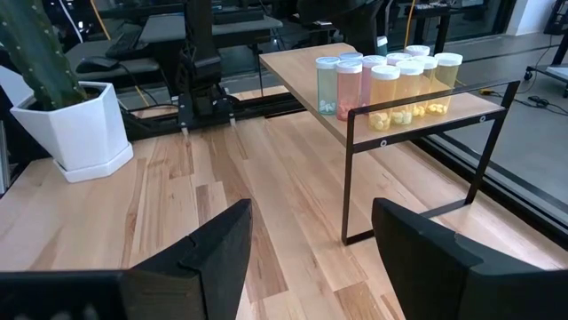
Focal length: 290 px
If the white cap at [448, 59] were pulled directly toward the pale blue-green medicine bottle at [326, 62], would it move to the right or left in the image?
left
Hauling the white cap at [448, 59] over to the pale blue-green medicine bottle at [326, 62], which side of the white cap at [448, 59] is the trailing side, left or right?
right
